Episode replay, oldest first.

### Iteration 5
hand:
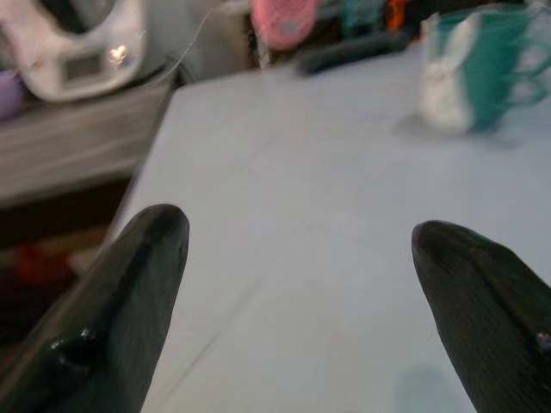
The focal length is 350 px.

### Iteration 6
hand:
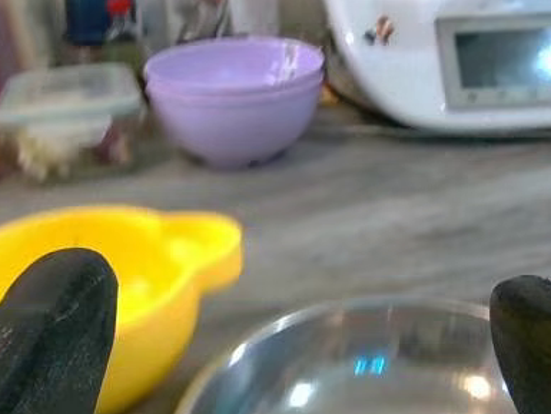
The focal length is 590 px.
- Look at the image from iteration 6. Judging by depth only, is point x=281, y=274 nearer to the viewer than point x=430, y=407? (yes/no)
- no
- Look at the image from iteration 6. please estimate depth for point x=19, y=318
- approximately 3 inches
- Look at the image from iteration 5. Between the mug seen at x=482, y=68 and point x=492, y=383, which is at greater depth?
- the mug seen at x=482, y=68
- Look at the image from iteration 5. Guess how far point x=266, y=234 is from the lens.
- approximately 10 inches
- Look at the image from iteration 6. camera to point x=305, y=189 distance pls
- approximately 17 inches
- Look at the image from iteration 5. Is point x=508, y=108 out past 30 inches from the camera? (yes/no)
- no
